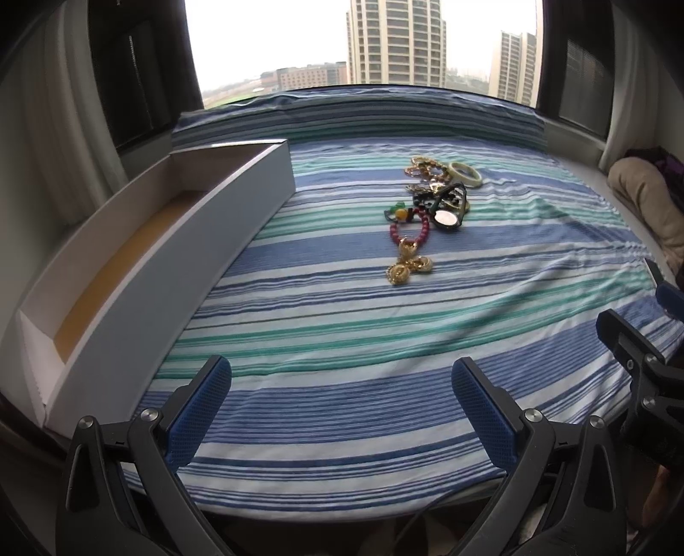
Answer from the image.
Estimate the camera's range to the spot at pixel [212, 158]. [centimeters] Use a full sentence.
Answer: From the viewpoint of this photo, the spot at pixel [212, 158] is 41.8 centimeters away.
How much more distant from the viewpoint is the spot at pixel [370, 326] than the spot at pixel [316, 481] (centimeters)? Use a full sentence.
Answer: The front-to-back separation from the spot at pixel [316, 481] back to the spot at pixel [370, 326] is 9.6 centimeters.
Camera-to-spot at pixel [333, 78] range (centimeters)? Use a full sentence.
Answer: The distance between the lens and the spot at pixel [333, 78] is 65.5 centimeters.
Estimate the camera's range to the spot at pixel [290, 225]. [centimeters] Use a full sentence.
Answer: The z-distance from the camera to the spot at pixel [290, 225] is 37.9 centimeters.
